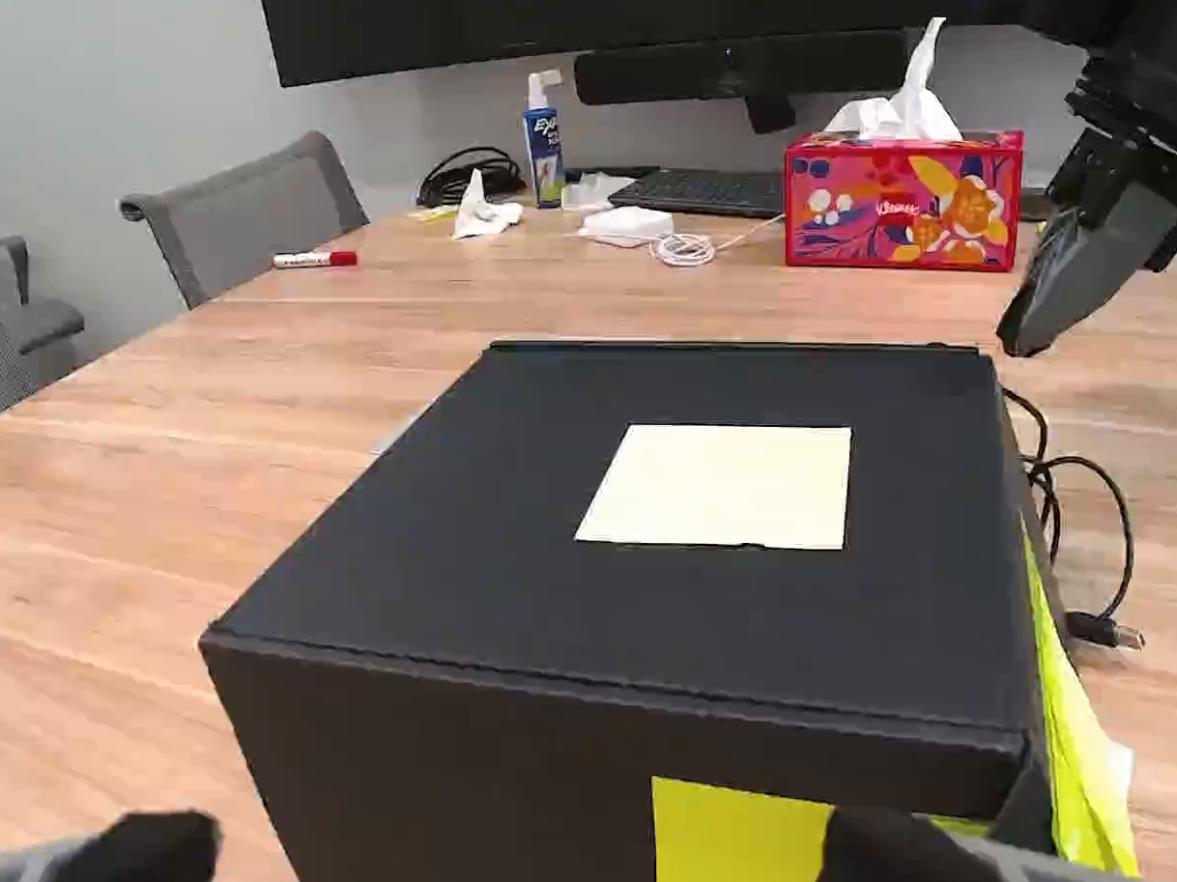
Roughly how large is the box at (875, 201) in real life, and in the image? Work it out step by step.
Actual size: about 22.3 cm
Opposite edges: (786, 201), (1019, 201)
Apparent size = 1019 - 786 = 233 px
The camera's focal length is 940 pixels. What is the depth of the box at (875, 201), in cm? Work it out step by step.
Depth = focal length * actual size / apparent size = 940 * 22.3 / 233 = 90.0 cm
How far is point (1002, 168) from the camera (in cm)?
83.4
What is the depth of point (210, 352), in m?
1.00
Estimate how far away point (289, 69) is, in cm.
153.9
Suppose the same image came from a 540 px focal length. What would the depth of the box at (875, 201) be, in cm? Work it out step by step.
Depth = focal length * actual size / apparent size = 540 * 22.3 / 233 = 51.7 cm
